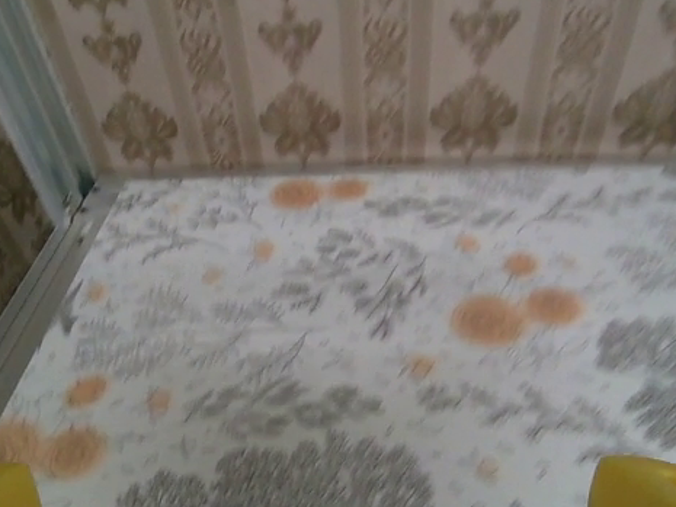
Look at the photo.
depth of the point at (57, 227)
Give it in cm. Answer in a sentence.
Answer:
The point at (57, 227) sits about 50.1cm away.
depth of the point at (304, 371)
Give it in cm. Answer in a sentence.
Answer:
The point at (304, 371) sits about 31.7cm away.
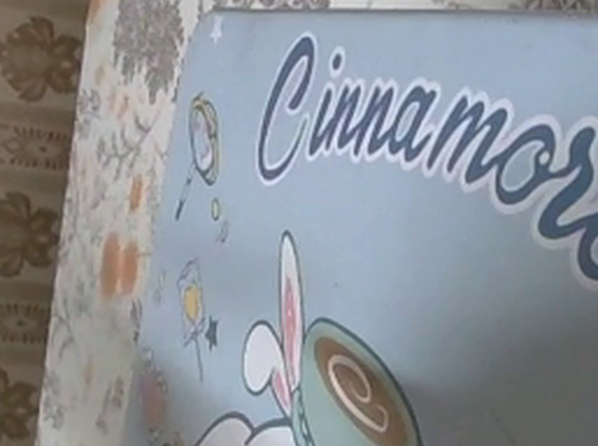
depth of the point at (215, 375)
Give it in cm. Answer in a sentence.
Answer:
The point at (215, 375) sits about 15.4cm away.
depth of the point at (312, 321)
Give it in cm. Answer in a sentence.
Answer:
The point at (312, 321) sits about 12.6cm away.
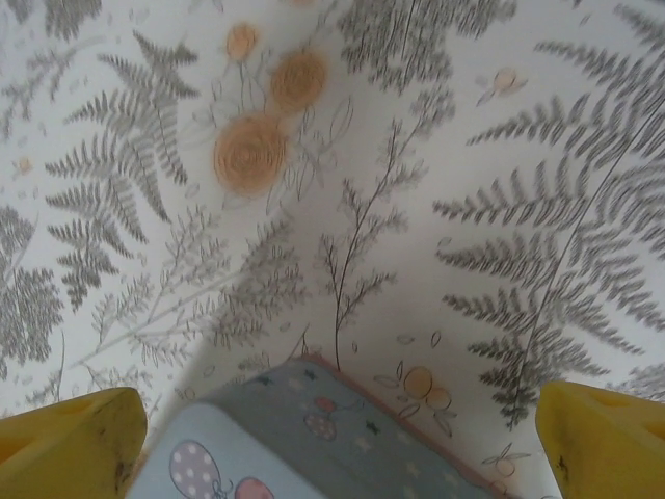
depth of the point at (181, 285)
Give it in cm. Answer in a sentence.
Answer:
The point at (181, 285) sits about 20.5cm away.
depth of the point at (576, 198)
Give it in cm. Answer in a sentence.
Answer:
The point at (576, 198) sits about 14.8cm away.
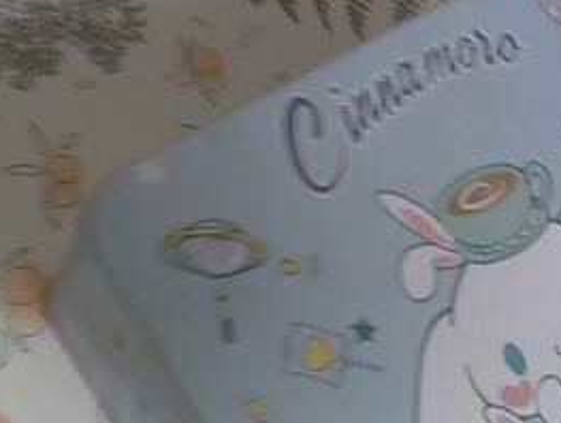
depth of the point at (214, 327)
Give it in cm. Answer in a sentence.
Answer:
The point at (214, 327) sits about 16.7cm away.
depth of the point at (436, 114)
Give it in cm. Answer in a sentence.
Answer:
The point at (436, 114) sits about 20.5cm away.
